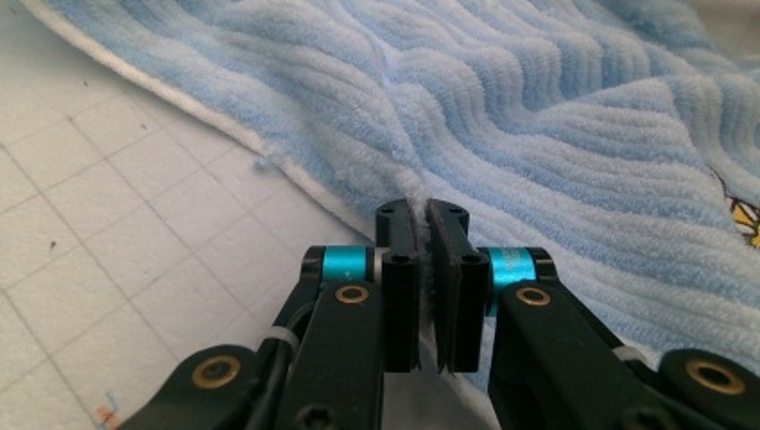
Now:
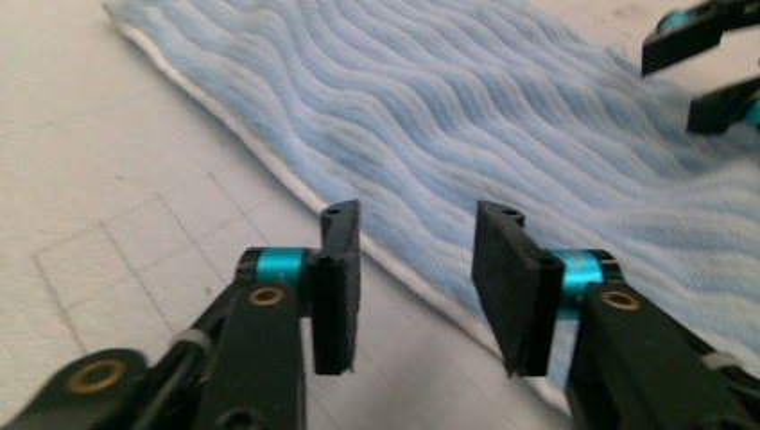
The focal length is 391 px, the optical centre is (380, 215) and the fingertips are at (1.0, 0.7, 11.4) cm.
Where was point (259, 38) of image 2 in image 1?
out of view
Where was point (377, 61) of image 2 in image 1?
out of view
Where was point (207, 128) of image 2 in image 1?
[69, 67]
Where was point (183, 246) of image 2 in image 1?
[27, 198]
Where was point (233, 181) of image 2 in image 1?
[96, 123]
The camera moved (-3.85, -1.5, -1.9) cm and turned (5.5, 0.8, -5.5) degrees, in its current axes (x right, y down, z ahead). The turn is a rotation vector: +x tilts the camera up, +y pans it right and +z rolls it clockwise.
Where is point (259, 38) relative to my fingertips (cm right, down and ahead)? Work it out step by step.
In image 1: out of view, so can't triangulate
Depth by eye ≈ 19.2 cm
Right of the camera = (x - centre x) * depth / focal length = (259 - 380) * 19.2 / 391 = -5.9 cm
Down from the camera = (y - centre y) * depth / focal length = (38 - 215) * 19.2 / 391 = -8.7 cm
From the fingertips = (right, down, depth) - fingertips = (-5.9, -8.7, 19.2) - (1.0, 0.7, 11.4) = (-6.9, -9.4, 7.8) cm
Would the fingertips close on that exact spot? no
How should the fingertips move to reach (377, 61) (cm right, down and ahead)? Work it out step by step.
In image 1: out of view, so can't triangulate
Depth by eye ≈ 20.7 cm
Right of the camera = (x - centre x) * depth / focal length = (377 - 380) * 20.7 / 391 = -0.2 cm
Down from the camera = (y - centre y) * depth / focal length = (61 - 215) * 20.7 / 391 = -8.2 cm
From the fingertips = (right, down, depth) - fingertips = (-0.2, -8.2, 20.7) - (1.0, 0.7, 11.4) = (-1.2, -8.9, 9.3) cm
Would the fingertips close on that exact spot? no
